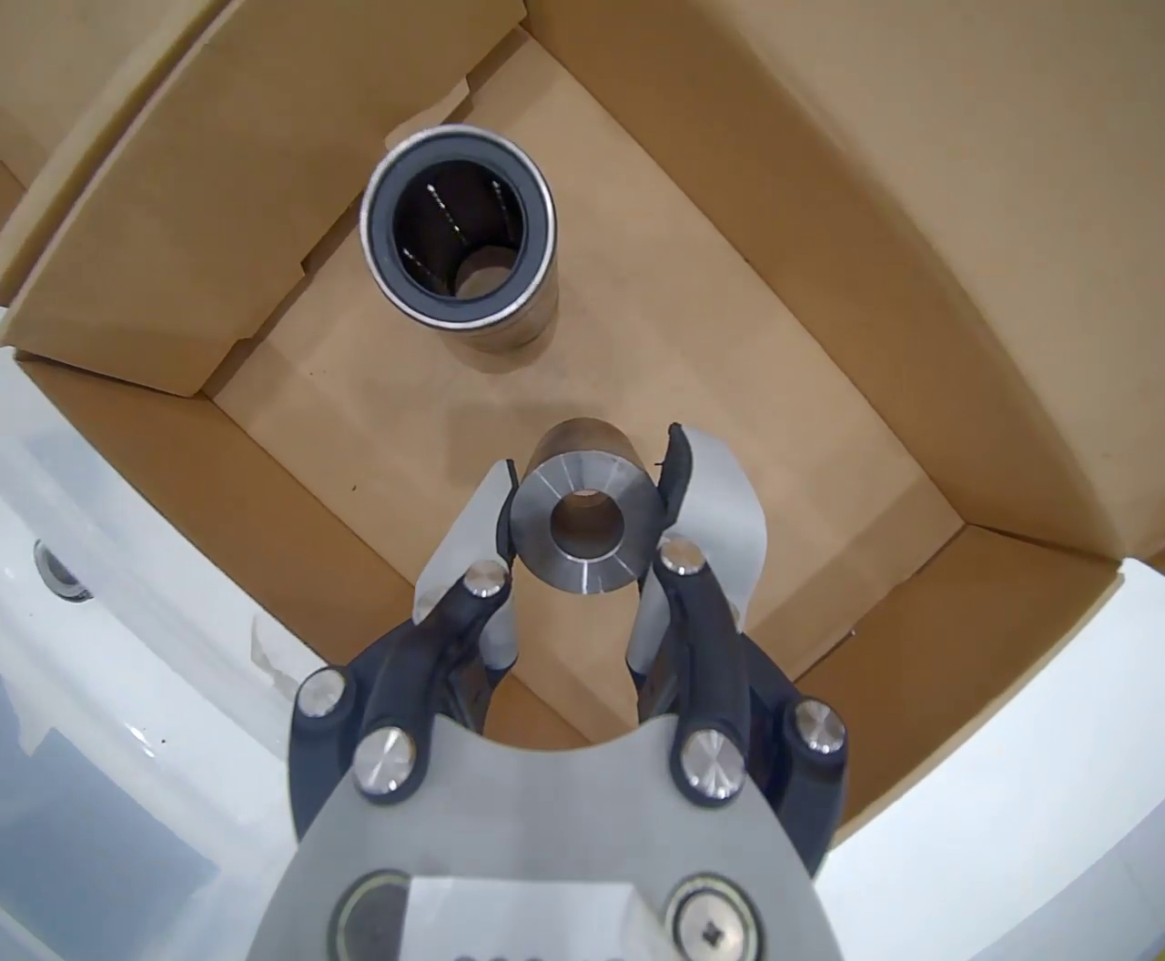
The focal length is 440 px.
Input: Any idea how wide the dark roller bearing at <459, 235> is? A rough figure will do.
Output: Around 5cm, I'd say.
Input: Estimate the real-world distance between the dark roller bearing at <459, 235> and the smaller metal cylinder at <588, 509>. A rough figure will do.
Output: My estimate is 11cm.
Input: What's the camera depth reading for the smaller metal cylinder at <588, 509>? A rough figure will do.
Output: Estimated at 11cm.
